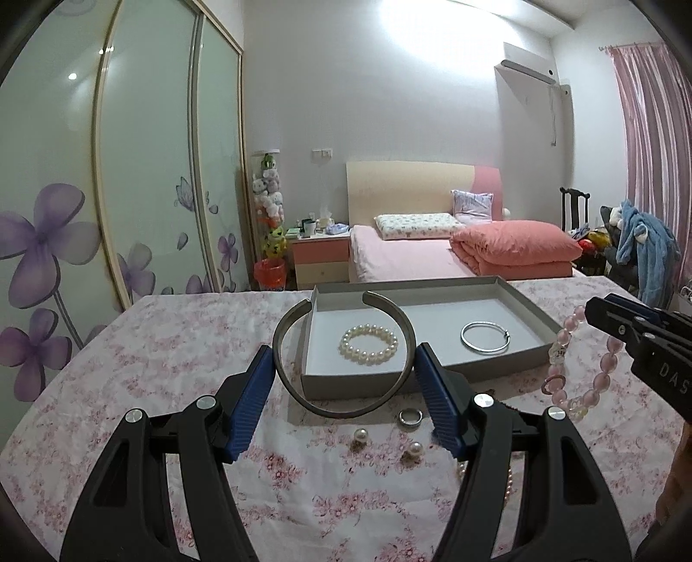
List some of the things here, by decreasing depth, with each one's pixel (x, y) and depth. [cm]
1. white patterned pillow: [465, 203], 207.5 cm
2. red trash bin: [270, 273], 198.0 cm
3. white patterned pillow: [438, 225], 186.3 cm
4. pink folded quilt: [510, 250], 111.2 cm
5. gray rectangular tray: [437, 310], 39.1 cm
6. white pearl bracelet: [350, 353], 30.7 cm
7. silver ring: [418, 415], 21.6 cm
8. pearl earring: [360, 437], 19.4 cm
9. pearl earring: [414, 451], 17.6 cm

